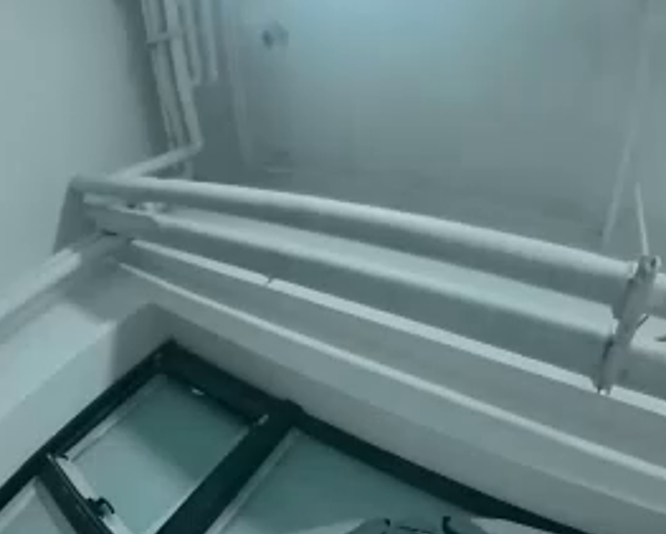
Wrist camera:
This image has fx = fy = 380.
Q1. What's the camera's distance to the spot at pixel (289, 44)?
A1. ~232.6 centimeters.

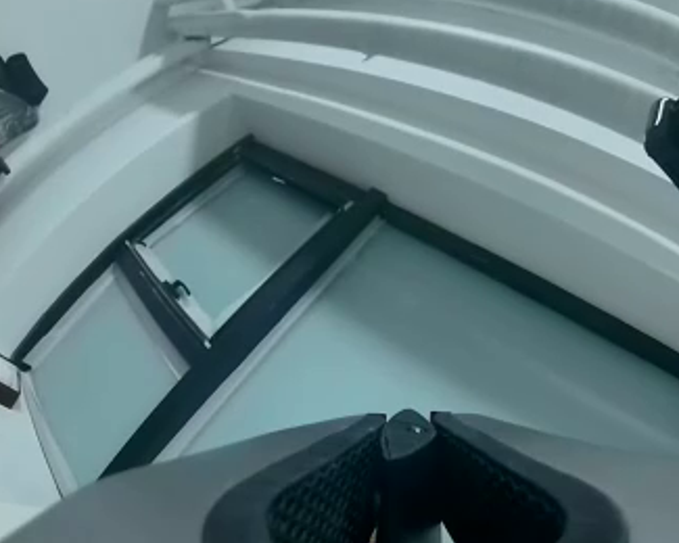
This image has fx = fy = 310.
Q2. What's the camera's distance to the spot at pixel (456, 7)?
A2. ~110.2 centimeters.

